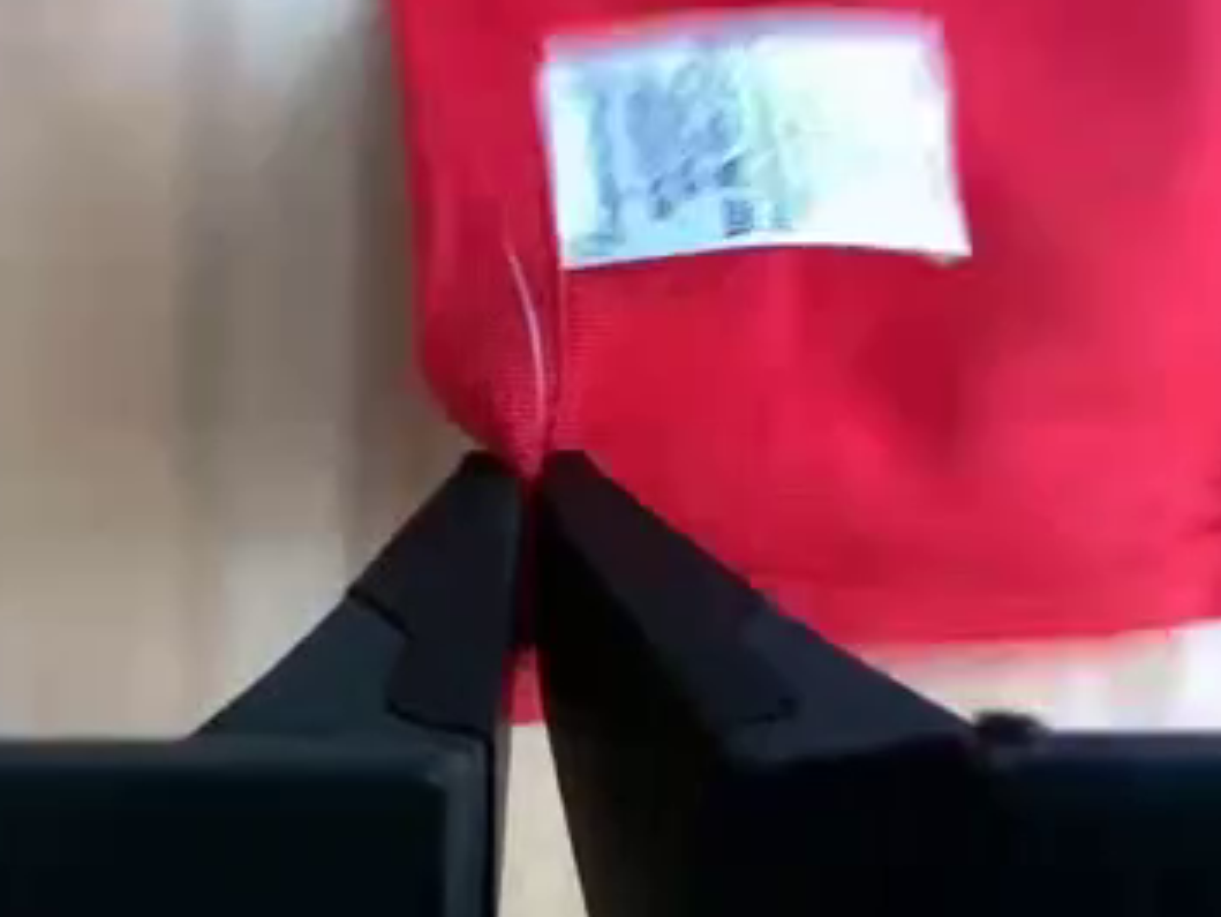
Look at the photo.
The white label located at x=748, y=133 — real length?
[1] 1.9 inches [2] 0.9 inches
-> [1] 1.9 inches
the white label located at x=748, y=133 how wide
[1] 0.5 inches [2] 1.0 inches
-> [2] 1.0 inches
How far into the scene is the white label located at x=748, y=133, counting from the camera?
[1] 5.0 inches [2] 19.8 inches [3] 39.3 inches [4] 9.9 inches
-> [1] 5.0 inches
